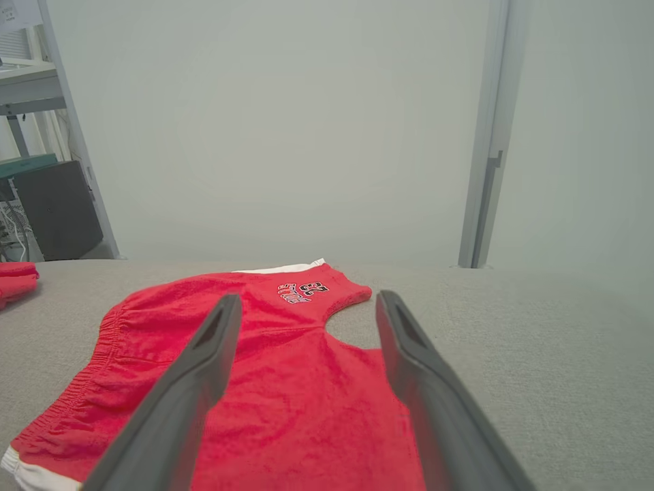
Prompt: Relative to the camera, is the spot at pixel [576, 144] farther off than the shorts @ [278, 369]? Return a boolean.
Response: True

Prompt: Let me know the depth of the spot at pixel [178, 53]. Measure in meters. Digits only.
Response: 0.748

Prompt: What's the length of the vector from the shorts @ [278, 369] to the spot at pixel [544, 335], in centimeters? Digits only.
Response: 27.8

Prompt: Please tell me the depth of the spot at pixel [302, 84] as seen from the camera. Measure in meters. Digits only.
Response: 0.738

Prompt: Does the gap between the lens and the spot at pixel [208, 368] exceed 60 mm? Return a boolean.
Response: True

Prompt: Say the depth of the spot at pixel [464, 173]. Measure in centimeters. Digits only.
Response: 75.6

